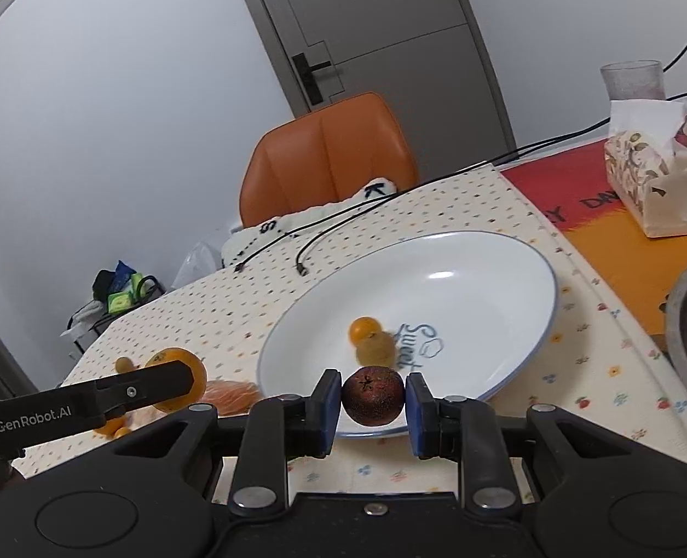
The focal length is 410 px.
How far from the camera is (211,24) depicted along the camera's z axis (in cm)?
148.1

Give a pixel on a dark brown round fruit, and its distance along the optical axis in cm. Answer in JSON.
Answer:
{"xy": [371, 395], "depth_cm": 12.2}

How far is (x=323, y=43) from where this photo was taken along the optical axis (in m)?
1.52

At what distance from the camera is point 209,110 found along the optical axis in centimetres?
165.8

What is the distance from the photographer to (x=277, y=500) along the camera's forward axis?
0.185ft

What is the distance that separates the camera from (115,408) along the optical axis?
14.1cm

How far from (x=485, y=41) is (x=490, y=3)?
0.25m

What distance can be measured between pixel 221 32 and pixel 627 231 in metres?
1.77

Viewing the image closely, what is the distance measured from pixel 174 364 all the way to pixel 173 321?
410 millimetres

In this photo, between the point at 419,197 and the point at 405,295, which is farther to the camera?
the point at 419,197

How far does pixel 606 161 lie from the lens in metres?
0.36

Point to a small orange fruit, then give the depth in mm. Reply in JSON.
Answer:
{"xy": [364, 329], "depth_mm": 287}

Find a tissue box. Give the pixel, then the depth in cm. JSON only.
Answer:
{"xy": [660, 189], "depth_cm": 24.4}

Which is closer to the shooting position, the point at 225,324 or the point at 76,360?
the point at 225,324

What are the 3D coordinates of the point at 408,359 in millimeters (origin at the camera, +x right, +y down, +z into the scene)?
(44, 55, 273)

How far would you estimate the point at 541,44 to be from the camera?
1.03 meters

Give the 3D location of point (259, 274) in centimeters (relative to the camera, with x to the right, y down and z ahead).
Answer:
(-11.5, -0.7, 55.5)

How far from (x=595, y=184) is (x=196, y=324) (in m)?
0.51

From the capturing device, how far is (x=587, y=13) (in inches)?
28.30

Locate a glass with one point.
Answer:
(633, 80)

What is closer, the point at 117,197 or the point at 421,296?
the point at 421,296
